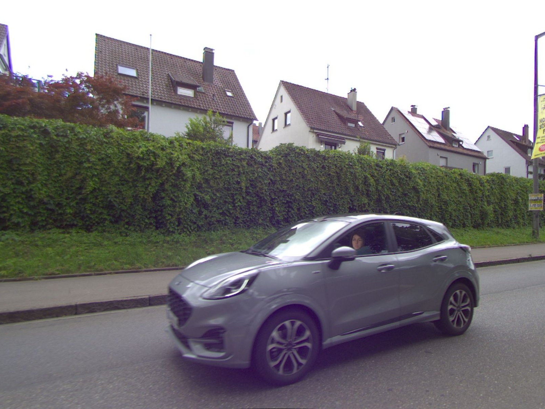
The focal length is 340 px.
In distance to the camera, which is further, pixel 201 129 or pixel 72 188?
pixel 201 129

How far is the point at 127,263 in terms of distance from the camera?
322 inches

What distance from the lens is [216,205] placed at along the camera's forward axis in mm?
11342

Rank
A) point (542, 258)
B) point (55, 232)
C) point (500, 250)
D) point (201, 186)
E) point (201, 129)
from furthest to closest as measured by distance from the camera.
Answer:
point (201, 129)
point (500, 250)
point (542, 258)
point (201, 186)
point (55, 232)

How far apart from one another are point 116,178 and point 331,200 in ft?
26.1

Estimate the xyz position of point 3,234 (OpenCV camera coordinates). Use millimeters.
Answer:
(-6524, 701, 8263)

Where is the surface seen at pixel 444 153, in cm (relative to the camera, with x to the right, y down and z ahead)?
(1826, -519, 3537)

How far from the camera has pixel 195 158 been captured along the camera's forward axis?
36.1 ft

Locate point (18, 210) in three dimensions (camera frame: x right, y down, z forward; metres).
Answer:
(-6.56, 0.14, 8.79)

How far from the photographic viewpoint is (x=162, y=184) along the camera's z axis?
10.2 metres

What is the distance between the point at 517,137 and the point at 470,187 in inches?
1668

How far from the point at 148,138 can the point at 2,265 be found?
4.91 m

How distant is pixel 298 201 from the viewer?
42.1 ft

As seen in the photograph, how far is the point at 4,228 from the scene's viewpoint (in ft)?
28.3

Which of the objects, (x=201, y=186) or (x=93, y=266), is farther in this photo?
(x=201, y=186)

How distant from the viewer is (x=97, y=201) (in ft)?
31.4

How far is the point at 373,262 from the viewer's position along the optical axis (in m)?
3.84

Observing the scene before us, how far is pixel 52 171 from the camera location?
9.20 m

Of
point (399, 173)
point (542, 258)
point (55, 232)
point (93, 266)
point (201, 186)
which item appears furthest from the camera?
point (399, 173)

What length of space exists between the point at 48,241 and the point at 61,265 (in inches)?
51.6

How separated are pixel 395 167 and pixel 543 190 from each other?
14.2 meters

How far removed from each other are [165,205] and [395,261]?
7.86 meters

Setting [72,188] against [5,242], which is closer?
[5,242]
